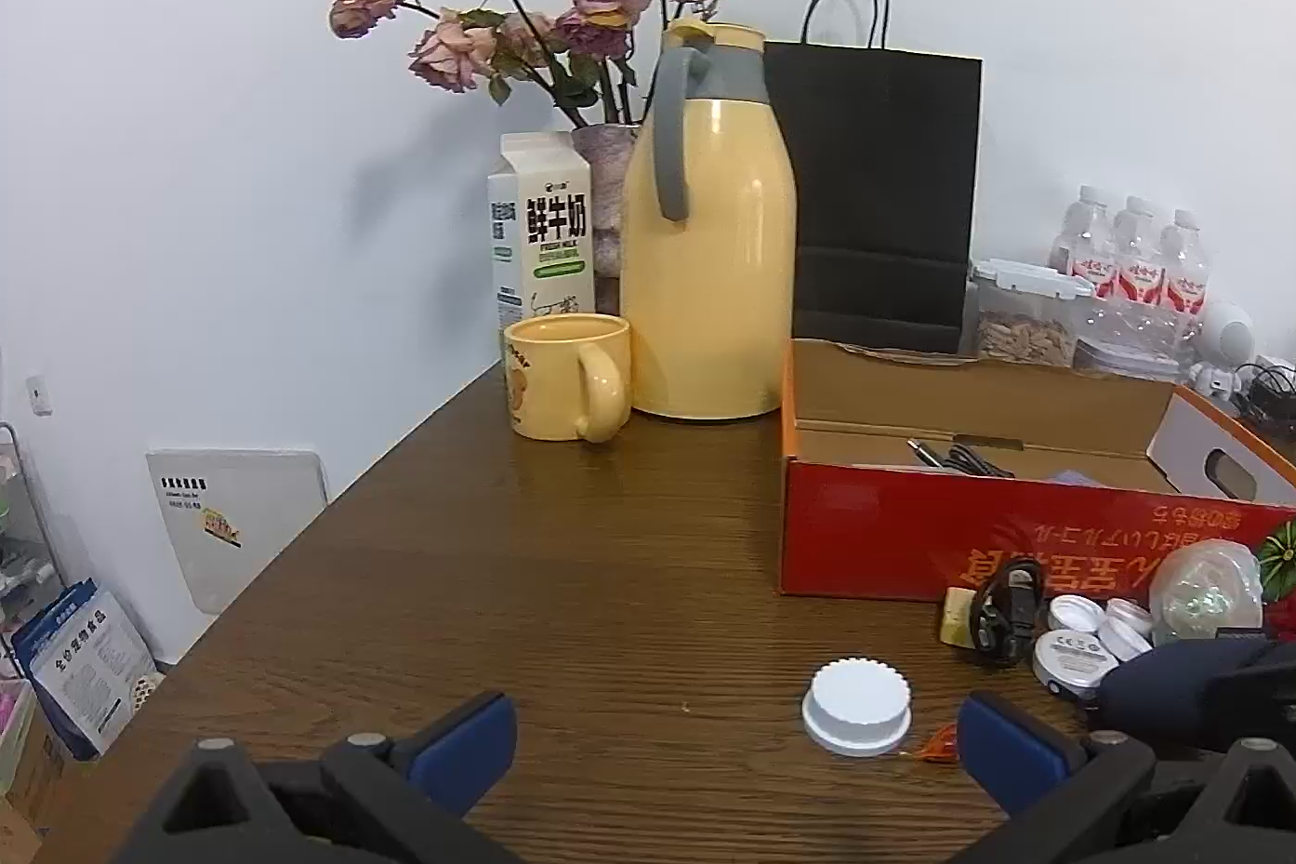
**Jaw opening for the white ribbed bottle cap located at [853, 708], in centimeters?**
roughly 4 centimeters

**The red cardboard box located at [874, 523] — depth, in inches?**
roughly 12 inches

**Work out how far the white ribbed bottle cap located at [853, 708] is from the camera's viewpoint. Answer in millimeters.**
roughly 245 millimeters

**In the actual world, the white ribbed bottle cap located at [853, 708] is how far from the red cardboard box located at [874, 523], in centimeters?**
roughly 9 centimeters

